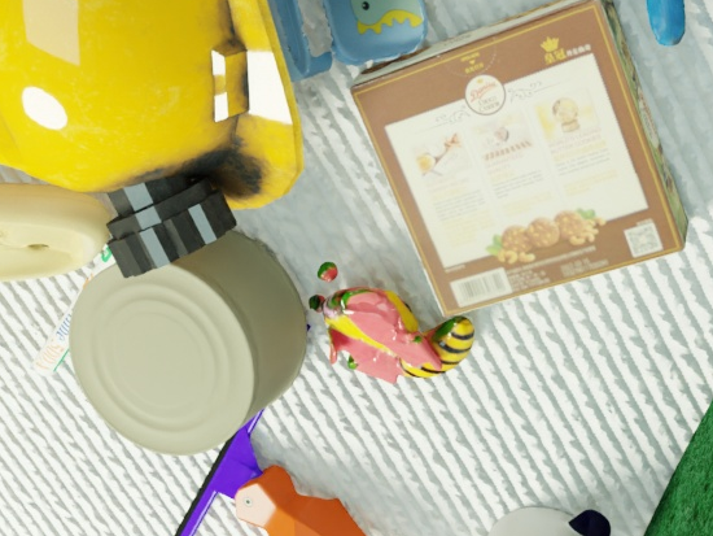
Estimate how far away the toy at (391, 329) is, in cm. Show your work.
Edge pixels: (308, 300), (466, 356)
Physical span ≈ 10.1 cm
Span in the image = √((466 - 308)² + (356 - 300)²) = 168 px
Focal length ≈ 1190 px
Distance from the camera = focal length × physical span / span in the image = 1190 × 10.1 / 168 = 71.5 cm
